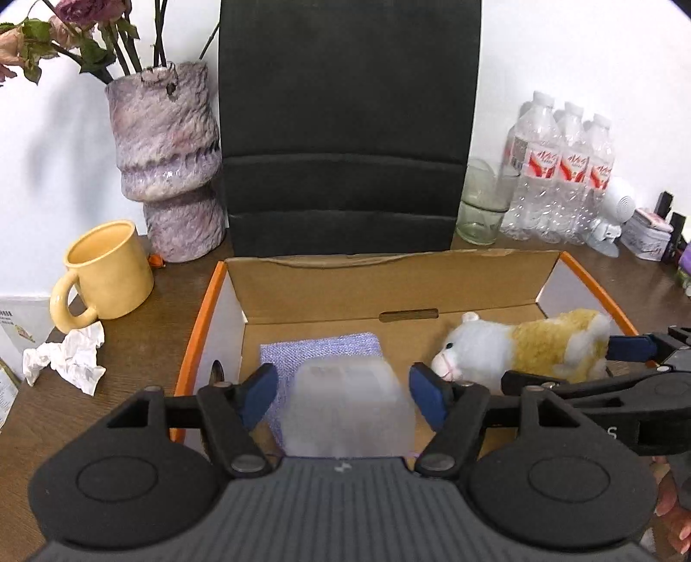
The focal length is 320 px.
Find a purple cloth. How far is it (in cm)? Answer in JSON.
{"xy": [286, 356], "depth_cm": 24.2}
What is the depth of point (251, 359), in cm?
26.0
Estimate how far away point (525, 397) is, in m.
0.085
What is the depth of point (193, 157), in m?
0.304
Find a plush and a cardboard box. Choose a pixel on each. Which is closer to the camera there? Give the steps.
Plush: at (536, 348), depth ≈ 18.7 cm
Cardboard box: at (411, 299), depth ≈ 29.5 cm
Compare the depths: 18.7 < 29.5
Closer to the camera: plush
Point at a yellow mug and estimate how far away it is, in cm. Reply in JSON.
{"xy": [106, 264], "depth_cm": 25.9}
